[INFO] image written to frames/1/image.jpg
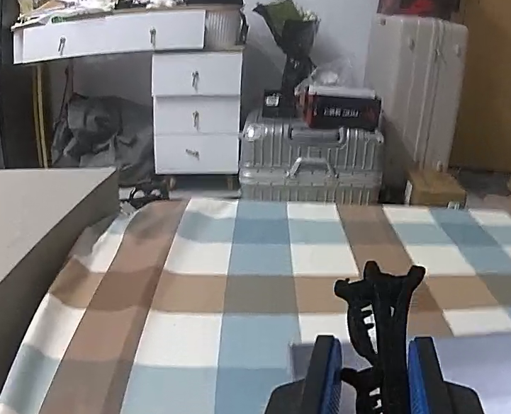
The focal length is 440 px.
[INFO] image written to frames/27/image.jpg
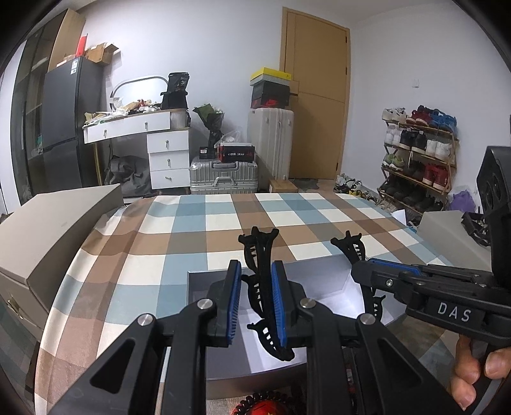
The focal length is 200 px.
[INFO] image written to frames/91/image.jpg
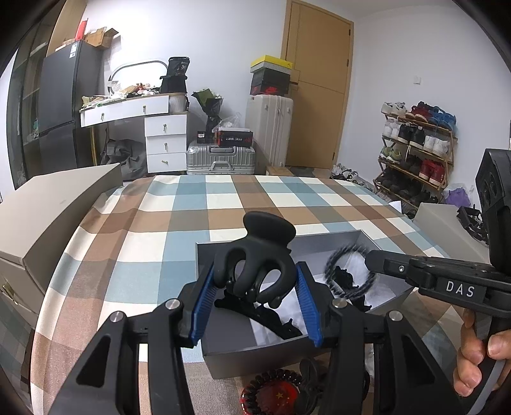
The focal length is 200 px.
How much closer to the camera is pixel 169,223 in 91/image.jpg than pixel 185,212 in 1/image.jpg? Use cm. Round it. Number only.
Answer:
24
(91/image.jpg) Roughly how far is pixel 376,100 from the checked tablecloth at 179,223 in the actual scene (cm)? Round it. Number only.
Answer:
218
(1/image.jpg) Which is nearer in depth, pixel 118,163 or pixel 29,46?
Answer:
pixel 29,46
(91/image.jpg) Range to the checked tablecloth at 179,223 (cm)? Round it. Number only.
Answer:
29
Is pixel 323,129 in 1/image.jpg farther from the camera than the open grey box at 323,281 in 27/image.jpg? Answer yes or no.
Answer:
Yes
